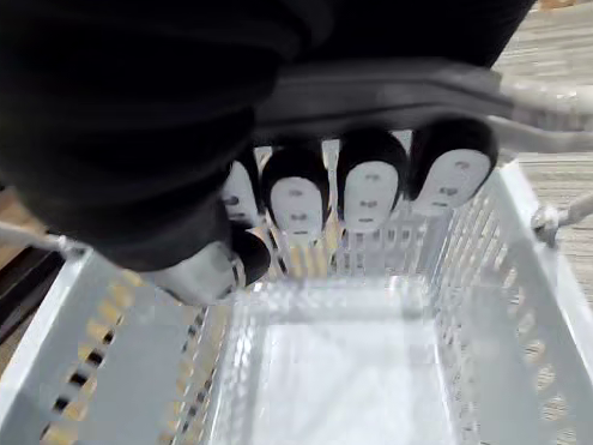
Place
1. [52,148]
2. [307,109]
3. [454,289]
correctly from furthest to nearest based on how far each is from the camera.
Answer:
[454,289] > [307,109] > [52,148]

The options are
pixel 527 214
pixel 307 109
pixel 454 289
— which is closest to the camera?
pixel 307 109

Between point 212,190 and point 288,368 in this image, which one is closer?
point 212,190

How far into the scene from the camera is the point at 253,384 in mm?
337

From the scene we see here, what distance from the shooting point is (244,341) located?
0.365 m

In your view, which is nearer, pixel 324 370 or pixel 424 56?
pixel 424 56

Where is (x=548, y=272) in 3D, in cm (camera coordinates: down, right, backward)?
(2.0, 10.2, -14.5)

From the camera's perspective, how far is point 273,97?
76 millimetres

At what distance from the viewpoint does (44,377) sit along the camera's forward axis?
14.5 cm

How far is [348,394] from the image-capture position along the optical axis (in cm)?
32.2

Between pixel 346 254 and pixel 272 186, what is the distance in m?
0.284

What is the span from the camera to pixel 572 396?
0.123 m

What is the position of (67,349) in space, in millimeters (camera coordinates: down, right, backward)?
(57, -103, -160)

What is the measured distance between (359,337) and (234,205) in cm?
29.8

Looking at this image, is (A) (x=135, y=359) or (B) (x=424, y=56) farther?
(A) (x=135, y=359)

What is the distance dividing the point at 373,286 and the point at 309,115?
0.329 m

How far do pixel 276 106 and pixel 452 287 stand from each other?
10.96 inches

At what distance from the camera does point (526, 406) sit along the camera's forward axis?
0.156 metres

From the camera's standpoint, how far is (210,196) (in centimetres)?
6.9

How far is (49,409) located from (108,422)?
0.046 metres

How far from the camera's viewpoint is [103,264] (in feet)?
0.633

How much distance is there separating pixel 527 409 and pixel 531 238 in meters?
0.076

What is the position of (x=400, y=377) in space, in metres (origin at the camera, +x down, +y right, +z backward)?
(0.142, 0.096, -0.324)
